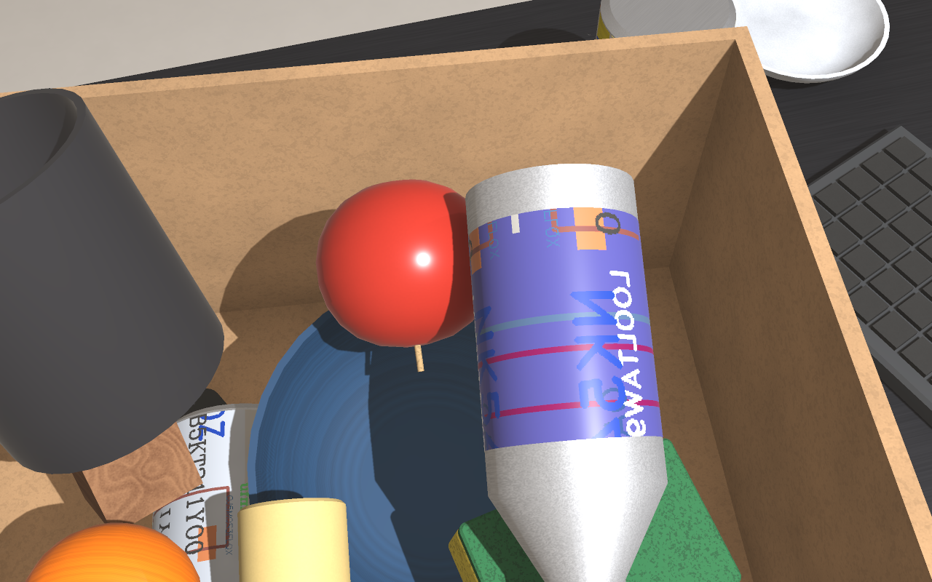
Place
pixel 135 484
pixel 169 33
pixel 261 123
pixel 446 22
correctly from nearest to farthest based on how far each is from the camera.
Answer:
1. pixel 135 484
2. pixel 261 123
3. pixel 446 22
4. pixel 169 33

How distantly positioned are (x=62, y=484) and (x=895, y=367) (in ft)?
1.357

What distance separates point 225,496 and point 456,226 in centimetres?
14.6

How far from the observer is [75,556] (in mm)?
338

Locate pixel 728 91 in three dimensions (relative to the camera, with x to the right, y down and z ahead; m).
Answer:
(0.110, -0.084, 0.421)

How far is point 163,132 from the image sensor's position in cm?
41.5

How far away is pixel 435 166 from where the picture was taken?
45.3 cm

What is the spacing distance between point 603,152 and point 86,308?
9.44 inches

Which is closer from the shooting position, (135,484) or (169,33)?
(135,484)

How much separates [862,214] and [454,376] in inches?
10.02

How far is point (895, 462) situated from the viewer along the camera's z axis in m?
0.308

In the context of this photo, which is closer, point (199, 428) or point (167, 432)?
point (167, 432)

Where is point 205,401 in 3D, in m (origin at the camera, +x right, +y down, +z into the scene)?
(-0.131, 0.055, 0.503)

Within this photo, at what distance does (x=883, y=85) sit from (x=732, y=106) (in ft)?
0.844

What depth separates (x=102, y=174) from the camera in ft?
1.061

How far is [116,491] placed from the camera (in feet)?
1.226

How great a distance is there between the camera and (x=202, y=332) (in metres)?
0.368

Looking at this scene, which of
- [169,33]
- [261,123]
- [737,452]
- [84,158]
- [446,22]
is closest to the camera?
[84,158]

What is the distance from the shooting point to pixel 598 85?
420mm

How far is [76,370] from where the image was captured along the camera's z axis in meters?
0.328

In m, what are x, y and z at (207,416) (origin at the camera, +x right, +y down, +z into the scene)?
(-0.109, 0.053, 0.422)

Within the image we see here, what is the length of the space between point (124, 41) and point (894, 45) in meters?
1.425

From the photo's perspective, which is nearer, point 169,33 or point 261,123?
point 261,123
